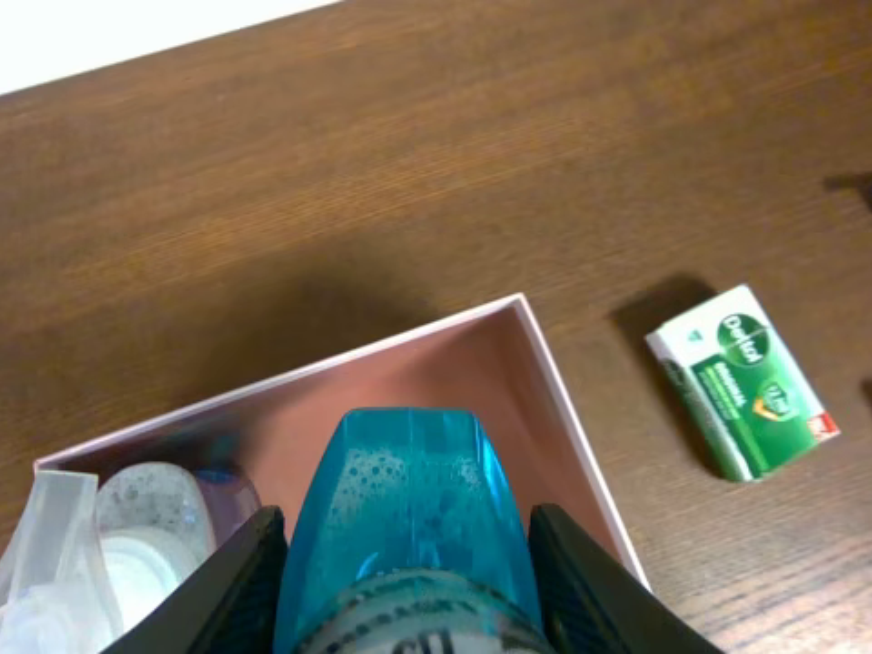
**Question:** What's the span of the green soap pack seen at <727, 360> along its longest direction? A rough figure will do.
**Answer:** Approx. 9 centimeters.

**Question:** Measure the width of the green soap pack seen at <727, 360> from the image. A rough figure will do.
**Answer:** Approx. 6 centimeters.

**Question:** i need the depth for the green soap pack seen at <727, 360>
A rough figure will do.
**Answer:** Approx. 29 centimeters.

